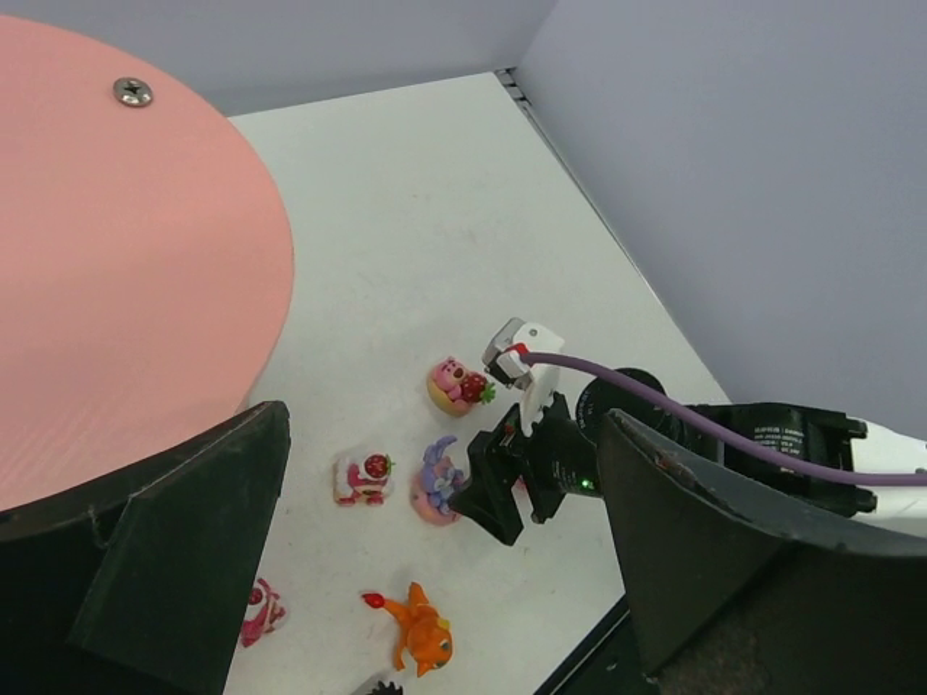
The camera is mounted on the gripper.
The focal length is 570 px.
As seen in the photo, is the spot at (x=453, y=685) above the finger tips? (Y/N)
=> N.
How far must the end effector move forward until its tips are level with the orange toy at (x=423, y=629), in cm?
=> About 4.1 centimeters, forward only.
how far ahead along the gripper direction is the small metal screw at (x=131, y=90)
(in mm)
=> 124 millimeters.
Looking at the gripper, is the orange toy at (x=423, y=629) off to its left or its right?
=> Left for the orange toy at (x=423, y=629).
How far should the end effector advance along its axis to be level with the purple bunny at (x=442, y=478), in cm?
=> Roughly 17.2 centimeters ahead of the tips.
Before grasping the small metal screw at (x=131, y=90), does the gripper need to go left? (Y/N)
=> Y
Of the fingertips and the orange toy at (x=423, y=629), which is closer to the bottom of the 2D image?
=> The orange toy at (x=423, y=629) is nearer the bottom of the 2D image than the fingertips.
